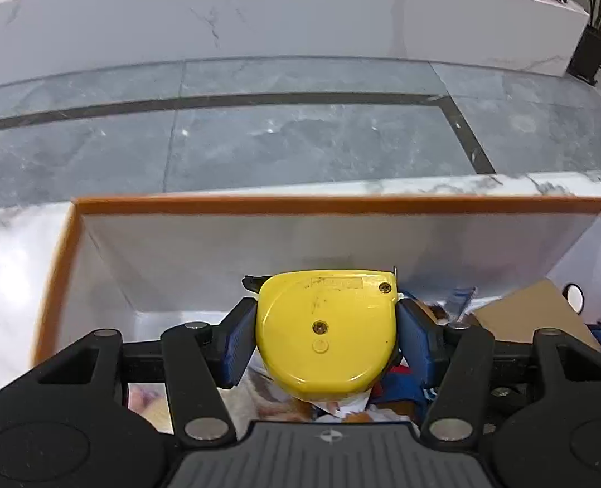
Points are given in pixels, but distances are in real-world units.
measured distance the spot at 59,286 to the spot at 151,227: 5 cm
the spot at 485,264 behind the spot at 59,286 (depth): 8 cm
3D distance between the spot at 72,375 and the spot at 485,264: 23 cm
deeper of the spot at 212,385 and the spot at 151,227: the spot at 151,227
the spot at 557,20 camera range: 110 cm
